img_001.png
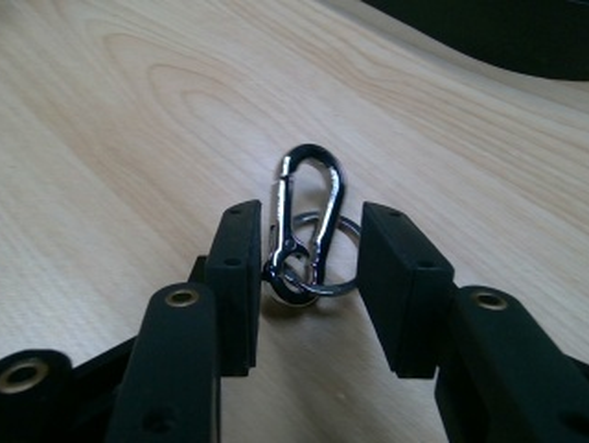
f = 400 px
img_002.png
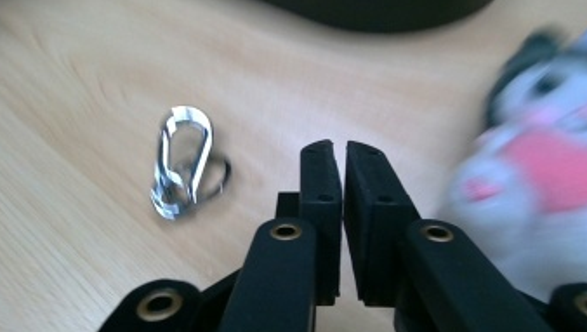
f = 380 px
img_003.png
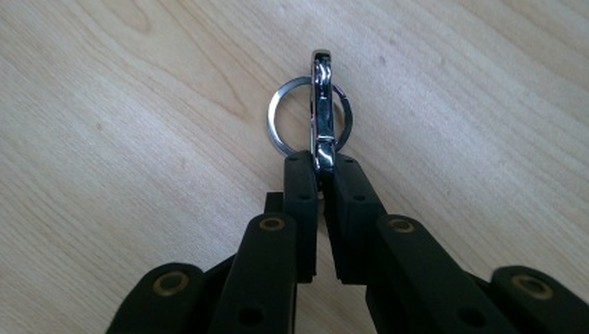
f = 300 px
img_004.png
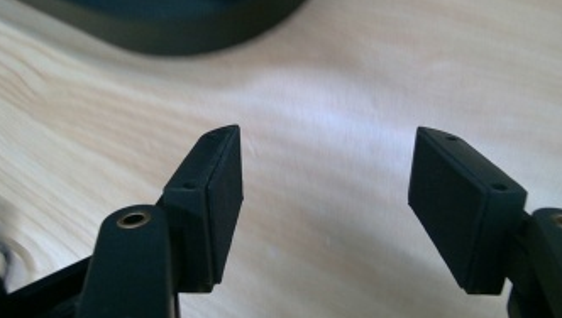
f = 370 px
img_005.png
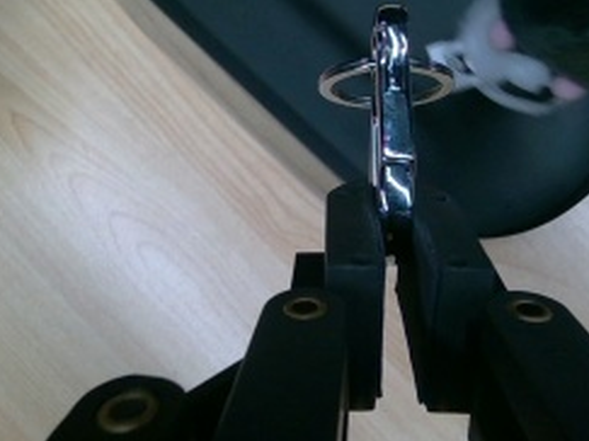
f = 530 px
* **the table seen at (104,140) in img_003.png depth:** 11.2 cm
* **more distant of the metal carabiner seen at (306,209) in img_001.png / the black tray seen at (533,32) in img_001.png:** The black tray
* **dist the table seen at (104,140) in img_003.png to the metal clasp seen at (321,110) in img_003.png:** 8.3 cm
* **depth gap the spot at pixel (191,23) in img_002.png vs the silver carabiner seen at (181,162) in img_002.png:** 5.7 cm
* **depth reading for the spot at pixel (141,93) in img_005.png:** 27.5 cm
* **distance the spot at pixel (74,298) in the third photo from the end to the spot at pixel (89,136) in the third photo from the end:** 6.1 cm
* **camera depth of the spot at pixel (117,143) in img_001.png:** 14.0 cm
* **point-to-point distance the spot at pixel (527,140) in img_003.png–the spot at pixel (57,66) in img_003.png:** 17.7 cm
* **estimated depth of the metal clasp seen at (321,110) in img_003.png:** 8.7 cm
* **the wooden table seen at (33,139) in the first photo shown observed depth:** 14.0 cm
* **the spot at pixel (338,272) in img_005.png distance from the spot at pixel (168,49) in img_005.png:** 23.1 cm
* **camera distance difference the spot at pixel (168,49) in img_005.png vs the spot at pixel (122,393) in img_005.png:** 21.1 cm
